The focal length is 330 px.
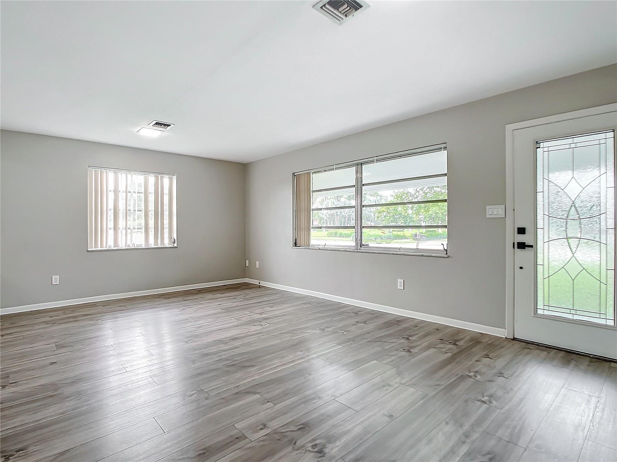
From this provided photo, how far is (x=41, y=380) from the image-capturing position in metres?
2.50

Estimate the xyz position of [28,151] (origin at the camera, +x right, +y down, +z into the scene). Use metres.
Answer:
(-3.96, -1.12, 4.66)

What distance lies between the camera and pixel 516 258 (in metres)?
3.32

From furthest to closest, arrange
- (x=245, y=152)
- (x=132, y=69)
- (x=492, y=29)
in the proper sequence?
(x=245, y=152) → (x=132, y=69) → (x=492, y=29)

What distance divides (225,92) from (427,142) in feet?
8.00

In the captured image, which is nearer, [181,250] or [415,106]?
[415,106]

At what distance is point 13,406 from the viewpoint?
2.12 m

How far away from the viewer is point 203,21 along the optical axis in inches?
86.6

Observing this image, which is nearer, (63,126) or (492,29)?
(492,29)

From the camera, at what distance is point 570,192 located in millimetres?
3006

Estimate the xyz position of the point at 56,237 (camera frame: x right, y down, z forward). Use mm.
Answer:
(-3717, 99, 4863)

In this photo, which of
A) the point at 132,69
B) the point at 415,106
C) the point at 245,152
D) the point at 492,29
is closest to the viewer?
the point at 492,29

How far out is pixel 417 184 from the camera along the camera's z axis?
4227mm

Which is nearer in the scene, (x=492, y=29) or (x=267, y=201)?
(x=492, y=29)

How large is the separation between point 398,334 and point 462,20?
2.82 metres

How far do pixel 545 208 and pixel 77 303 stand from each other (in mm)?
6216

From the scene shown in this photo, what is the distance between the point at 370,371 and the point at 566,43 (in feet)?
9.56

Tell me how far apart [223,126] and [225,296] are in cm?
274

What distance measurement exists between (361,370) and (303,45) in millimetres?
2563

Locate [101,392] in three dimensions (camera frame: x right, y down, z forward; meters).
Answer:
(-1.44, 1.13, 2.30)

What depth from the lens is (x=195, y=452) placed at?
166 cm

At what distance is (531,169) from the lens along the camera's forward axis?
3.23m

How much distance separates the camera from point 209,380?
2473mm
